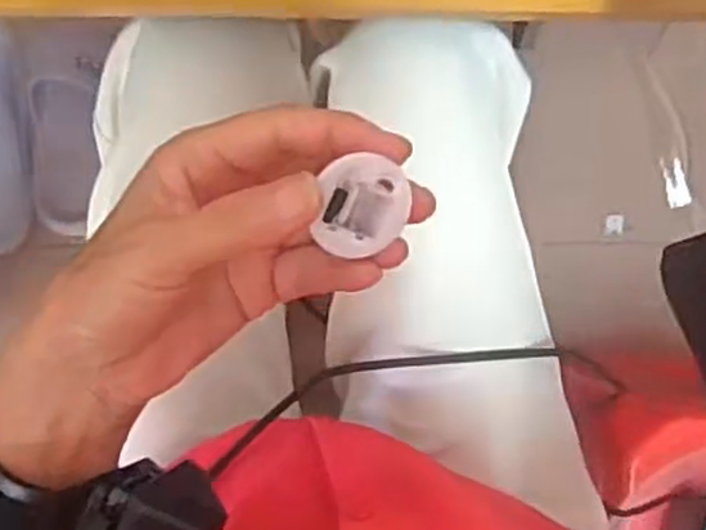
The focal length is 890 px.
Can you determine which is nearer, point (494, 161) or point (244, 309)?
point (244, 309)

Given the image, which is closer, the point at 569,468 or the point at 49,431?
the point at 49,431

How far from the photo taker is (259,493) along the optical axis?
1.341 ft

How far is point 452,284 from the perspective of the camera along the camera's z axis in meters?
0.471

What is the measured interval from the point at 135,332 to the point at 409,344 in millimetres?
210

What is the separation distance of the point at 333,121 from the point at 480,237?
21.3 centimetres

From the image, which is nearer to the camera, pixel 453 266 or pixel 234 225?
pixel 234 225

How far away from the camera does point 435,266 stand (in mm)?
467

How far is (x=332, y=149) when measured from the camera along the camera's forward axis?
0.923ft

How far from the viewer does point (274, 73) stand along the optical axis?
0.495 m

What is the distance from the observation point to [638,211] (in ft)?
3.133

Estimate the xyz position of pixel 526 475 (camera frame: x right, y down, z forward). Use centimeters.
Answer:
(9.4, 11.5, 48.3)

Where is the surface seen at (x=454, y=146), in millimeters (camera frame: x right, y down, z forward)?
(51, -60, 469)

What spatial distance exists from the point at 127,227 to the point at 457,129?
23.3cm

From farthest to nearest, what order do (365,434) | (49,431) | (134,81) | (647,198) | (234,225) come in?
(647,198), (134,81), (365,434), (49,431), (234,225)

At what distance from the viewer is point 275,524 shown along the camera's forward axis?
1.248 ft

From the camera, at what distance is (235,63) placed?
0.488m

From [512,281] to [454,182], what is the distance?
63mm

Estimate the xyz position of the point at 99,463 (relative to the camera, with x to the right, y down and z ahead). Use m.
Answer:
(-0.092, 0.072, 0.308)

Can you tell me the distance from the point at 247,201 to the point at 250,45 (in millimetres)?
236

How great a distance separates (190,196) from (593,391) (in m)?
0.410

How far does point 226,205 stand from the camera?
0.272 meters

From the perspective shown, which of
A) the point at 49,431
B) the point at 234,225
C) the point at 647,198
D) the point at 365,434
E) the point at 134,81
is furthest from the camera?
the point at 647,198
